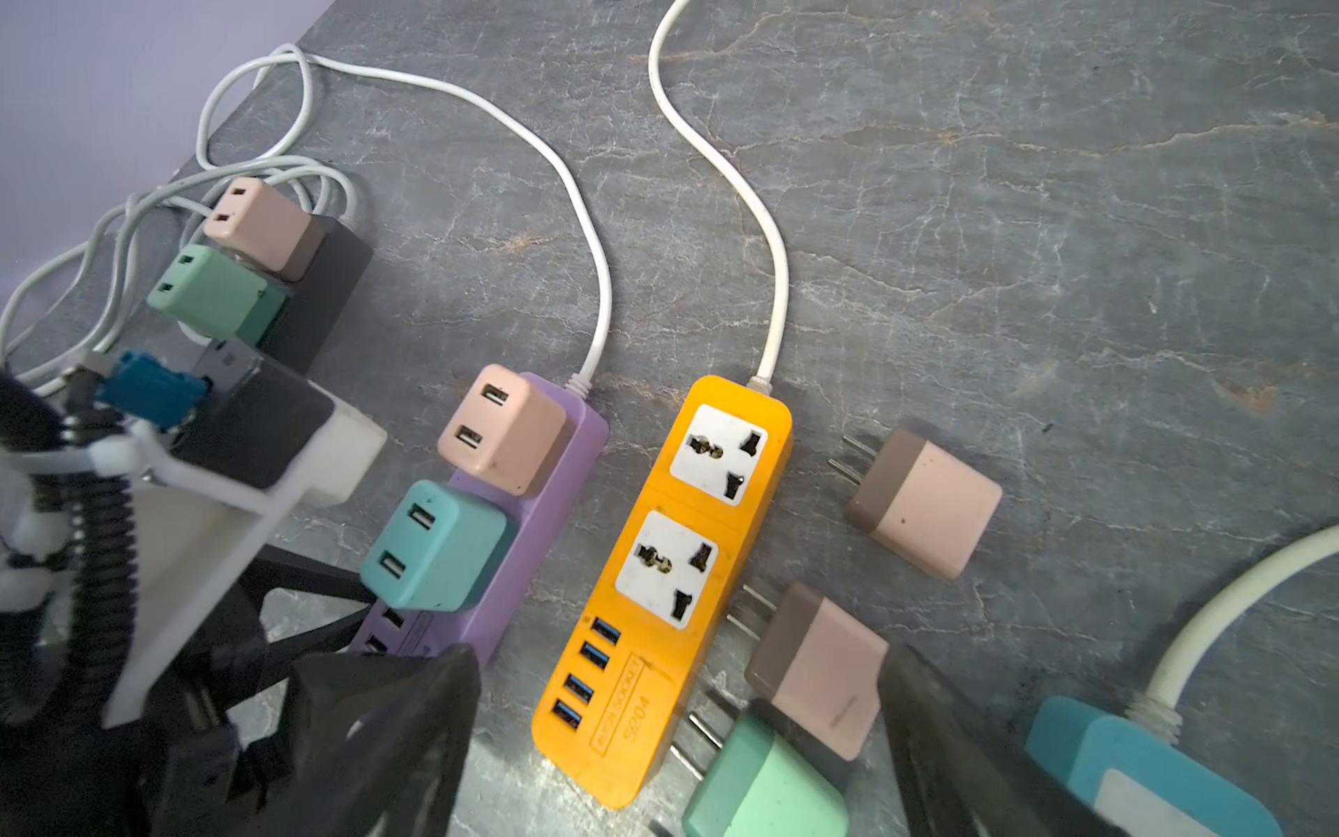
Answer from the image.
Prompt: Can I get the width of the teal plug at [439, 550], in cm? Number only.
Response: 4.7

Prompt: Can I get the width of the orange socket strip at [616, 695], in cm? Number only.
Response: 5.1

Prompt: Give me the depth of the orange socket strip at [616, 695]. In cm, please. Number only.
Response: 18.0

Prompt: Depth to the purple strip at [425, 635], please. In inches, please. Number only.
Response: 8.1

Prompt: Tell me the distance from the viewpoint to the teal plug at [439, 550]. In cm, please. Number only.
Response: 17.2

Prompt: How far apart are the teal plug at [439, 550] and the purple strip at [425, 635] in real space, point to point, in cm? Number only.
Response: 6.1

